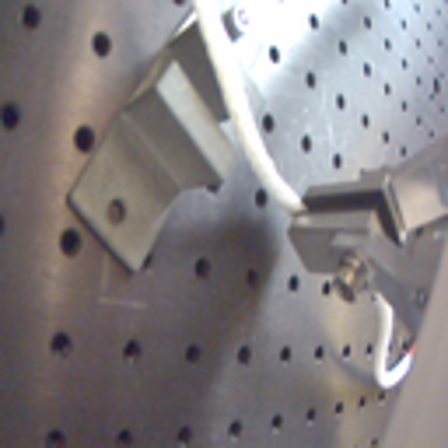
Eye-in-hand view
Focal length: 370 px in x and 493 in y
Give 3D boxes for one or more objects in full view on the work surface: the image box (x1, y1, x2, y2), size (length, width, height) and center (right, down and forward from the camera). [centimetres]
- metal bracket: [70, 60, 234, 270]; [3.5, 2.8, 2.7]; [-2.2, -1.0, 10.5] cm

